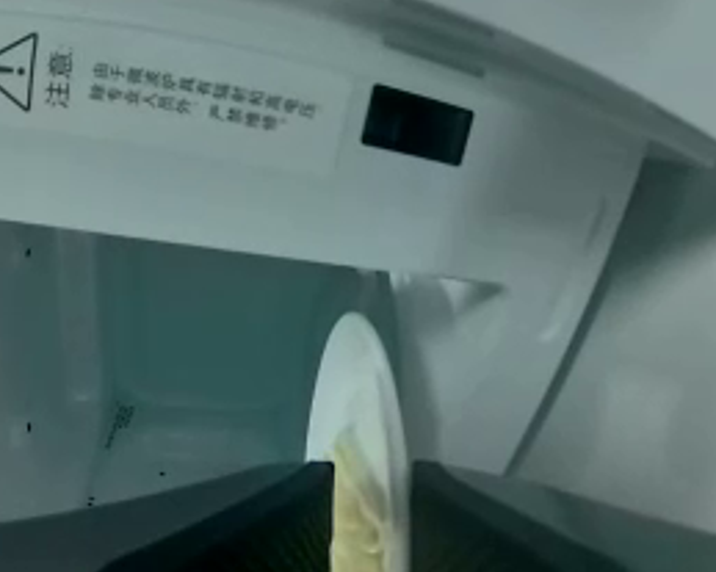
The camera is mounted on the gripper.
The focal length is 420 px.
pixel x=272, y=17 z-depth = 6.4 cm
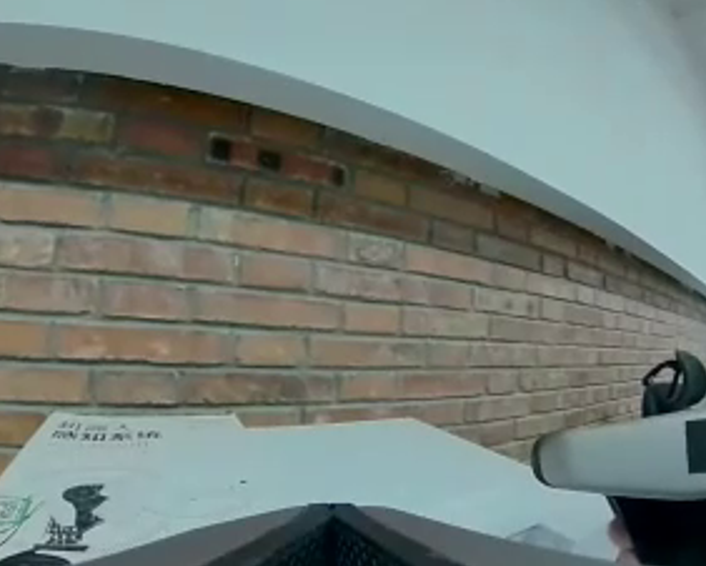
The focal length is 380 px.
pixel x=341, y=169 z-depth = 63.7 cm
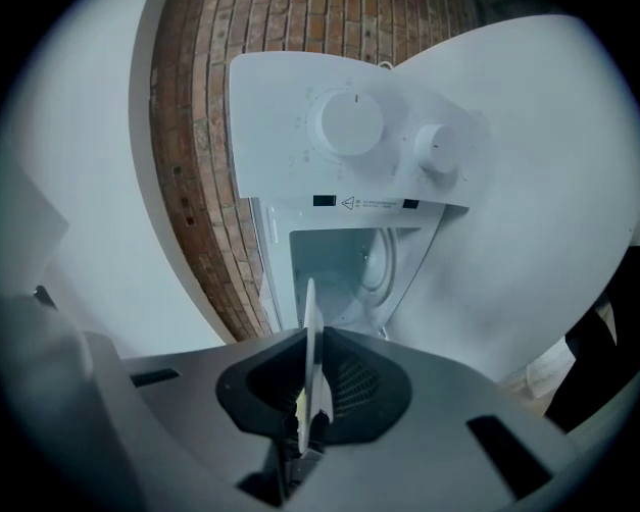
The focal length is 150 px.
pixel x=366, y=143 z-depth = 7.8 cm
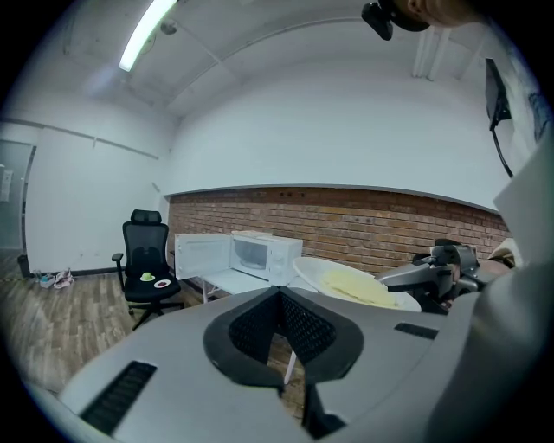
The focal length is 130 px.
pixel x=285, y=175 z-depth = 102.7 cm
